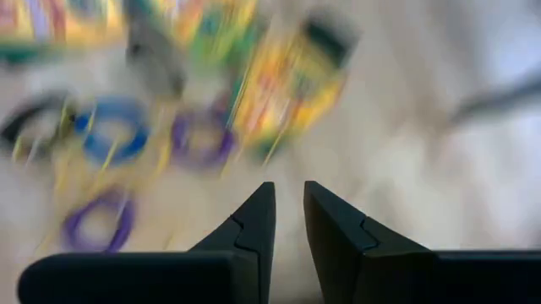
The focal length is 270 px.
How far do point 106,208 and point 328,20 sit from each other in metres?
0.259

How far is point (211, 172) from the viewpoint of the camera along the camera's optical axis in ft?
0.780

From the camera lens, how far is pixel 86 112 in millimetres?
221

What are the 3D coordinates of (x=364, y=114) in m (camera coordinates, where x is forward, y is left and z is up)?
(0.266, -0.092, 0.036)

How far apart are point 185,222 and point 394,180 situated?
0.648 feet

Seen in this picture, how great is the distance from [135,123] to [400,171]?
0.808 feet

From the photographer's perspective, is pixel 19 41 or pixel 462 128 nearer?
pixel 19 41

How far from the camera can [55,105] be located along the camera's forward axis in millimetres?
218

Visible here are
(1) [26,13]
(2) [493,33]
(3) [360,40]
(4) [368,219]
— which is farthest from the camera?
(2) [493,33]

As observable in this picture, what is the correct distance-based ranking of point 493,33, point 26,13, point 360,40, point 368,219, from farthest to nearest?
point 493,33 → point 360,40 → point 26,13 → point 368,219

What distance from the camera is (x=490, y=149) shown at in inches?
11.37

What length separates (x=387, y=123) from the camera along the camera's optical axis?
0.270 metres

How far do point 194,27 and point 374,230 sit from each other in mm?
237

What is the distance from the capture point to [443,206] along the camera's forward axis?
274mm

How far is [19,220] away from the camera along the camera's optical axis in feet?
0.689

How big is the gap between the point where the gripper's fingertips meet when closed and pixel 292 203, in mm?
142

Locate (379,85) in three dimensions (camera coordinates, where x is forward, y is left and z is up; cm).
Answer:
(27.2, -10.9, 6.5)

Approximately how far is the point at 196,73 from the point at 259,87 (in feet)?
0.187

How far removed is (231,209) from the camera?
238 mm

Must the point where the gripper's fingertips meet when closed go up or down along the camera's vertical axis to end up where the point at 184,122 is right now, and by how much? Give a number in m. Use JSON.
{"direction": "up", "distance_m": 0.043}

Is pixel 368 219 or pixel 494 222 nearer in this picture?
pixel 368 219

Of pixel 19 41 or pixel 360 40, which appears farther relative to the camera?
pixel 360 40

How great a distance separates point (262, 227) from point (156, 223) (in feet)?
0.614

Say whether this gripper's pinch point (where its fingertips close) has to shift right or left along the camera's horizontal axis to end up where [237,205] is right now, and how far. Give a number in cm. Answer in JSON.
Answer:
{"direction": "left", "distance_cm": 3.9}

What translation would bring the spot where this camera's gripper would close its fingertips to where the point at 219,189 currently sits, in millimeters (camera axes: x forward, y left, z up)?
(129, 54, -14)

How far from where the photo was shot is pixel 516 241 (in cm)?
28.6

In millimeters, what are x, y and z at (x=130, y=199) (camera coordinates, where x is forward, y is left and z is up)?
(224, 114, -39)
